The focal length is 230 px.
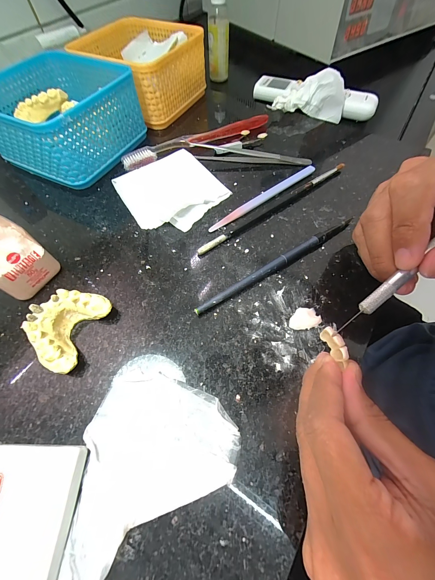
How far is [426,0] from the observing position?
15.75 inches

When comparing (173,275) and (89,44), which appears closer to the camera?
(173,275)

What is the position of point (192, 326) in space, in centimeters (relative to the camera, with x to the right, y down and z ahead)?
(-1.9, 2.7, 17.3)

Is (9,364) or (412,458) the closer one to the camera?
(412,458)

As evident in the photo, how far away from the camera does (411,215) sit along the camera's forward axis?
0.398 ft

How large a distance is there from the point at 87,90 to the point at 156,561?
44.0cm

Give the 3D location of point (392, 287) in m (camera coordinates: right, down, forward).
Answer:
(0.099, -0.001, 0.131)

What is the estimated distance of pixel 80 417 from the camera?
0.145 metres

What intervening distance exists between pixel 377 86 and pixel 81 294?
685 mm

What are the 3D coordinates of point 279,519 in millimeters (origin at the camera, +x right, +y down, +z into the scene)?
(32, 119, 121)

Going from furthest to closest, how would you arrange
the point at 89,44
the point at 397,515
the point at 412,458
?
the point at 89,44 → the point at 412,458 → the point at 397,515

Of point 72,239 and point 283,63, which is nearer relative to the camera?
point 72,239

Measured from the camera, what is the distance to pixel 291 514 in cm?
12.2

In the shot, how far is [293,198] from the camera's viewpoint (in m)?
0.229

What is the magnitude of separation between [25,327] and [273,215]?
21.5 cm

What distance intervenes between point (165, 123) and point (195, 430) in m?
0.340

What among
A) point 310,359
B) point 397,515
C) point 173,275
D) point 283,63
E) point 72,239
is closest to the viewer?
point 397,515

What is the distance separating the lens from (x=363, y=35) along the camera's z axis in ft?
1.236

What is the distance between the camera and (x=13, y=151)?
0.790 feet

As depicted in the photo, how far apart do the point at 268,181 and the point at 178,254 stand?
5.16 inches

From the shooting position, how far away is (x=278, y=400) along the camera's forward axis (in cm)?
14.8

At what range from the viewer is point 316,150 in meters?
0.369

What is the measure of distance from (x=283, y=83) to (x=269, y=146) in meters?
0.109
